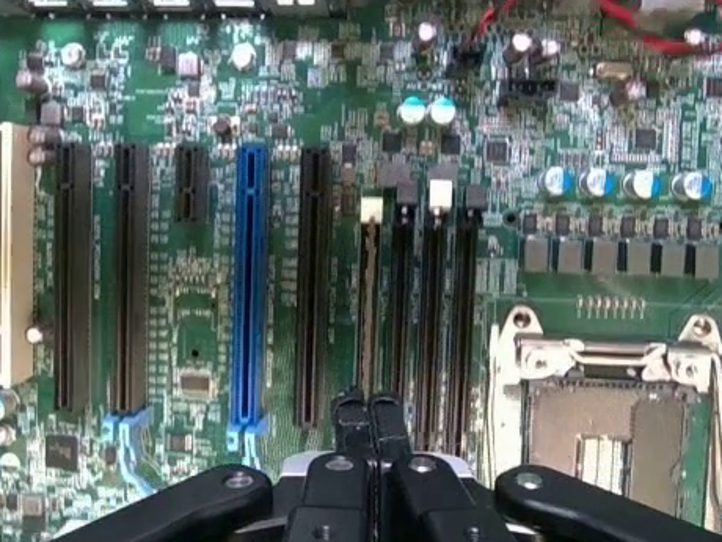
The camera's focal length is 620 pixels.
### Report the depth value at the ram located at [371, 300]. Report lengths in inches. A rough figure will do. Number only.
8

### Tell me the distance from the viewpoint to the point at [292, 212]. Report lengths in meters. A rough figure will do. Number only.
0.20

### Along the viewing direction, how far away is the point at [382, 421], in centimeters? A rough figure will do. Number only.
14

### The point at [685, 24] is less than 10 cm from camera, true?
no

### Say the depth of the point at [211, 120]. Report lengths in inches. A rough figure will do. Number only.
8

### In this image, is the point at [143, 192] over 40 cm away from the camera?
no

